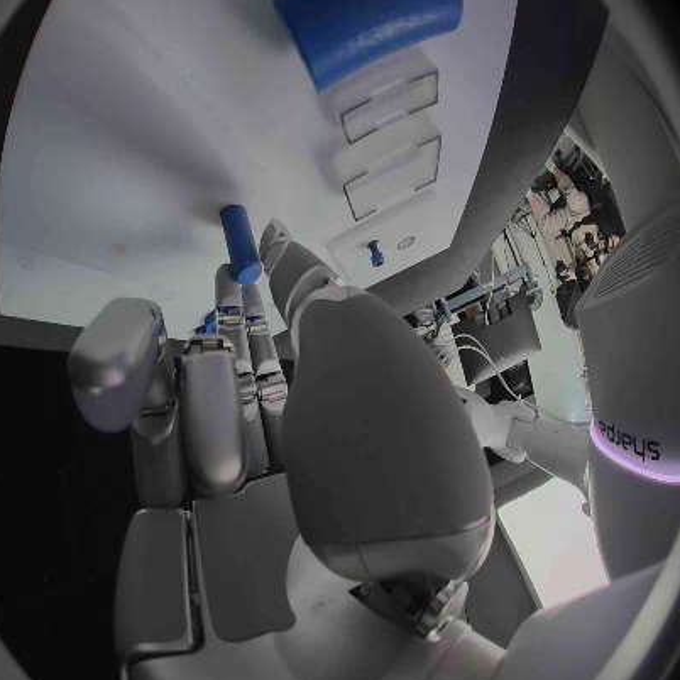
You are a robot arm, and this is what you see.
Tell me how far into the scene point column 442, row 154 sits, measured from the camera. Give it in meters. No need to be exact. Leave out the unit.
0.15
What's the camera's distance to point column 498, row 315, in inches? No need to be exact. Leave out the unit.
50
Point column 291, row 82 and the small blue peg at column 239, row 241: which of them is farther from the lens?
small blue peg at column 239, row 241
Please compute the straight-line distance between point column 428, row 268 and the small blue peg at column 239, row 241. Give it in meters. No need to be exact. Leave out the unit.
0.38
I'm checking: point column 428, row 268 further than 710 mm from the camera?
No
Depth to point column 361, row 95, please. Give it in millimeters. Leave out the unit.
87
